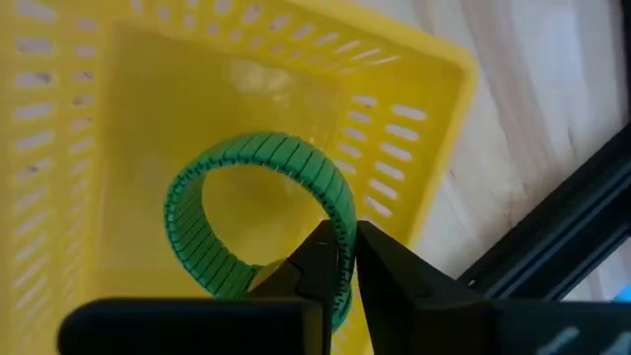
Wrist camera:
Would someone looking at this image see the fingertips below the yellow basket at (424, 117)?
Yes.
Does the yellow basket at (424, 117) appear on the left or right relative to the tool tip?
Hmm, right.
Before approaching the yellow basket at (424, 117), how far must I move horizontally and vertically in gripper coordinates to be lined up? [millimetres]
Go 24 millimetres right and 38 millimetres up.
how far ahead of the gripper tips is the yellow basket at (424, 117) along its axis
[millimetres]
Approx. 8 millimetres.
